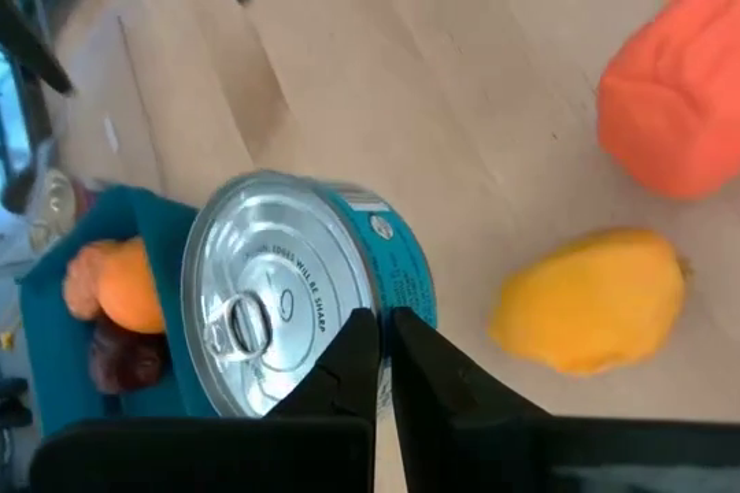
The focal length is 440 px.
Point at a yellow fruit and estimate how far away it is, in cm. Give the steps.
Position in the image: (589, 307)
Edge pixels: (570, 244), (606, 368)
Span in the image = sqrt((606 - 570)^2 + (368 - 244)^2) = 129 px
Physical span ≈ 5.1 cm
Depth = focal length * physical span / span in the image = 440 * 5.1 / 129 = 17.4 cm
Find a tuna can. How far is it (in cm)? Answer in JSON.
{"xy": [303, 252], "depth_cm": 11.9}
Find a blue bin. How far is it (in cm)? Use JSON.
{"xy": [114, 218], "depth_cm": 34.3}
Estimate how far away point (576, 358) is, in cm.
17.8
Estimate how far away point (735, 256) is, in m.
0.180
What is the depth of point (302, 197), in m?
0.118
